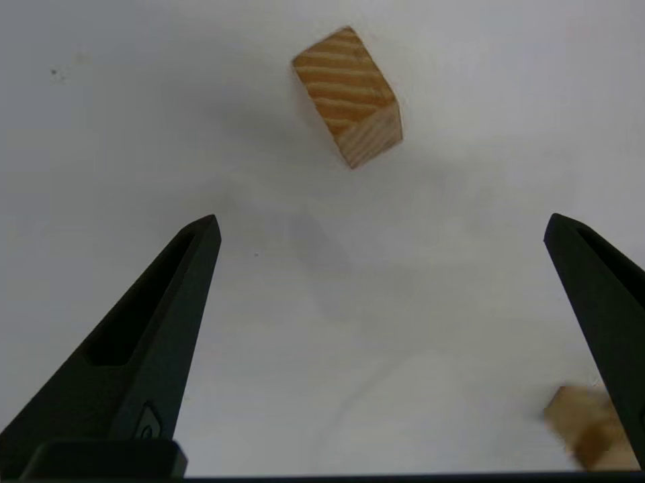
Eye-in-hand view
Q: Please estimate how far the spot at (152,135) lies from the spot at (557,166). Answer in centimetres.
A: 17.1 centimeters
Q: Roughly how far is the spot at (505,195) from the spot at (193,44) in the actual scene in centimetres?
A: Approximately 14.2 centimeters.
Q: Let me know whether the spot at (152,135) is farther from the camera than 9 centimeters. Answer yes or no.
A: Yes
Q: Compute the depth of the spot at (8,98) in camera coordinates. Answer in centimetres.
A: 14.9 centimeters, roughly.
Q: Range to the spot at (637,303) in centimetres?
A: Close to 8.1 centimeters.
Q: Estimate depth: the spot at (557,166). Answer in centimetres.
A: Depth: 19.1 centimeters.
